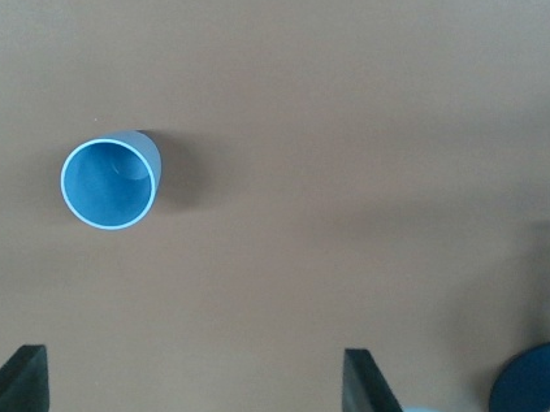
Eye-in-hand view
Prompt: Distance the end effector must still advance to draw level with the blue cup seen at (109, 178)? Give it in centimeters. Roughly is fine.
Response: Approx. 35 cm.

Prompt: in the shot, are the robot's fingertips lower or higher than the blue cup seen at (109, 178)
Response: Lower.

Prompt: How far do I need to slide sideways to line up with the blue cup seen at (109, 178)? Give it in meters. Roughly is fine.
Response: 0.11 m left.

